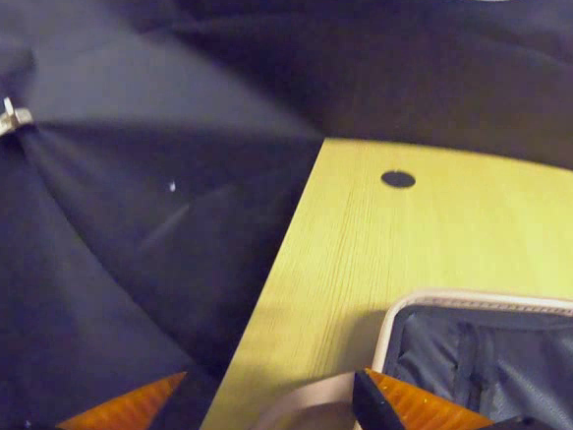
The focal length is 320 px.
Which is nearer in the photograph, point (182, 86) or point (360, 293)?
point (360, 293)

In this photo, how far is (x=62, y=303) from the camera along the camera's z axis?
0.333 meters

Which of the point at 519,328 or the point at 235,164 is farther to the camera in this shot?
the point at 235,164

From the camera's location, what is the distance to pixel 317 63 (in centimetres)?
44.1

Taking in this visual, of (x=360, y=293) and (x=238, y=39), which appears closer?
(x=360, y=293)

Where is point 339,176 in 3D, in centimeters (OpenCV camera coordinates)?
(9.0, -7.4, 52.5)

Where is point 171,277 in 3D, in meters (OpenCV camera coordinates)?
(-0.190, 0.116, 0.484)

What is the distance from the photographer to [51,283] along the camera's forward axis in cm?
32.5

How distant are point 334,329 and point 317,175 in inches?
12.50

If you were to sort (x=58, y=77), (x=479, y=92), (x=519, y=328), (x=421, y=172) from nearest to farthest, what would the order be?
(x=519, y=328)
(x=58, y=77)
(x=479, y=92)
(x=421, y=172)

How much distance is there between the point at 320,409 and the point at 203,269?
0.370m

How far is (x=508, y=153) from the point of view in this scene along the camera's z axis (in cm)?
49.6

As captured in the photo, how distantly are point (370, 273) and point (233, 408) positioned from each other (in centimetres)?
22.2

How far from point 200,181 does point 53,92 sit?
0.298 meters

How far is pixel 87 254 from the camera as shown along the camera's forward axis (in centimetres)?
37.7

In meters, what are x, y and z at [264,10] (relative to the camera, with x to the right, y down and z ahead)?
(-0.027, -0.335, 0.362)

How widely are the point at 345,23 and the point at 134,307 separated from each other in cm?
57.3

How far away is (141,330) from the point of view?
0.430 m

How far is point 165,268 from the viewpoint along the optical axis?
478 mm

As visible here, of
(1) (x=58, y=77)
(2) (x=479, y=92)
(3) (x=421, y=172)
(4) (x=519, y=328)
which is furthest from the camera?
(3) (x=421, y=172)

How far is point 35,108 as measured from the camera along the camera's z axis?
30.4 cm

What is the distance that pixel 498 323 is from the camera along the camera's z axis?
0.207 metres

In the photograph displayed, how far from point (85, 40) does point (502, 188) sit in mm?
724
